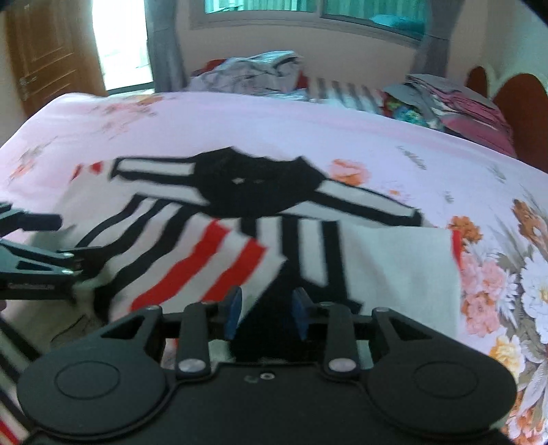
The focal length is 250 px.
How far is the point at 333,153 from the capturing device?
1.089ft

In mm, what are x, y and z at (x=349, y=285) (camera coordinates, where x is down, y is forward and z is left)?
(42, 196, -65)

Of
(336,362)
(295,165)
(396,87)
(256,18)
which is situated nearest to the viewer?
(336,362)

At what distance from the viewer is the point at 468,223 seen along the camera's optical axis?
0.258 metres

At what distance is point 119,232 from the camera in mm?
218

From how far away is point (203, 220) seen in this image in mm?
224

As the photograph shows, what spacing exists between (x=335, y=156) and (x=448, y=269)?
207 millimetres

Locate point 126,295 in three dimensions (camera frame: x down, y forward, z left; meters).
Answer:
(0.049, 0.176, 0.113)

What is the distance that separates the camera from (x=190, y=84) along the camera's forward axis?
106.6 cm

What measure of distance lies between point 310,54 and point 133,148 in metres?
1.550

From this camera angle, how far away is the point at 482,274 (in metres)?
0.209

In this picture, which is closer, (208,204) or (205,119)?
(208,204)

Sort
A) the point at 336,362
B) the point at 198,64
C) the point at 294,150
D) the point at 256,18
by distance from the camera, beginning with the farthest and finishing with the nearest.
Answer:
the point at 198,64, the point at 256,18, the point at 294,150, the point at 336,362

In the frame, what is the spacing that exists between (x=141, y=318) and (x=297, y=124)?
0.373 meters

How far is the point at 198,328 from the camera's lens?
0.076 m

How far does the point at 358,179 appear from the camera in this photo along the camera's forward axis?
29.8cm

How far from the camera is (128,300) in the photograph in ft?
0.570

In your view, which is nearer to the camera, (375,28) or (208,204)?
(208,204)

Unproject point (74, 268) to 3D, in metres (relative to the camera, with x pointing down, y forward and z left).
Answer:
(0.025, 0.149, 0.145)

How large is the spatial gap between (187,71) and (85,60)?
3.599ft

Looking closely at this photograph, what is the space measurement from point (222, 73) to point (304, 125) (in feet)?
3.033

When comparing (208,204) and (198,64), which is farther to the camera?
(198,64)

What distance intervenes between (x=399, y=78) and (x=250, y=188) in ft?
5.735
